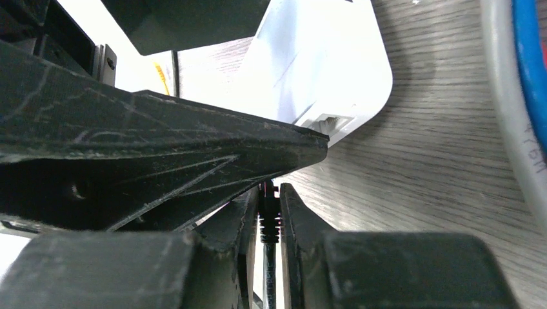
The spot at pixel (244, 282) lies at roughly 0.077 m from the camera.
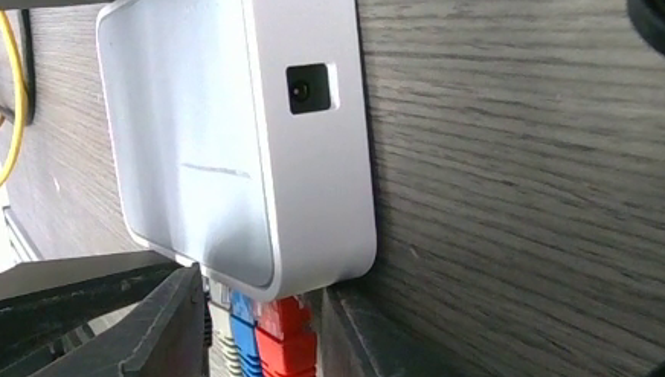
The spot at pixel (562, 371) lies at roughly 0.104 m from the camera.
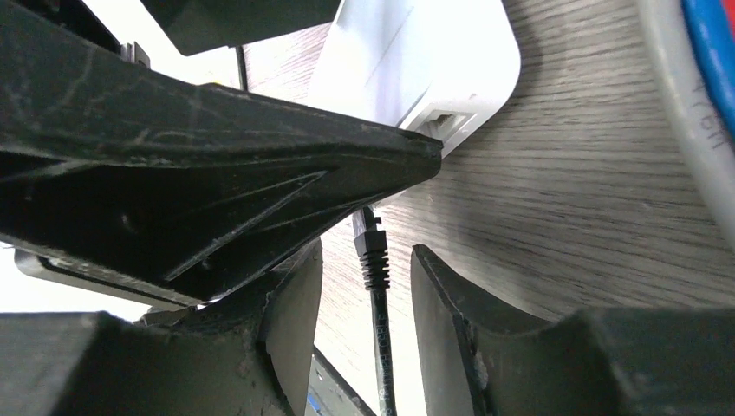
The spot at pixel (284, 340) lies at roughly 0.088 m from the camera.
